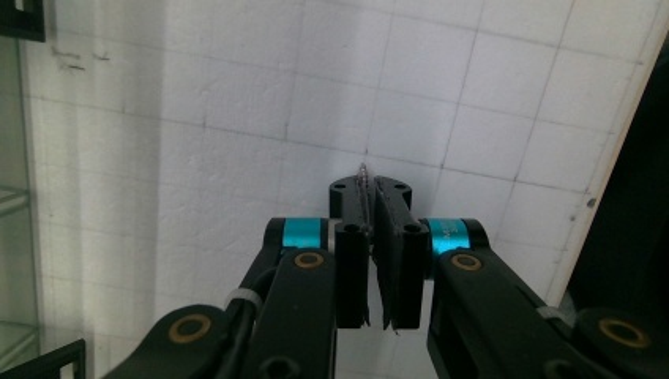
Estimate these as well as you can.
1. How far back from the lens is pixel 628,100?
9.8 cm.
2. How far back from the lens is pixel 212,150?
10.1 cm.
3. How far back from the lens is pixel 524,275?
11.2 cm.
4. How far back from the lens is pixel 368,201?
9.2 cm.
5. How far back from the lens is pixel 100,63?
9.5 cm.
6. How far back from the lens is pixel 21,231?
10.2 cm.
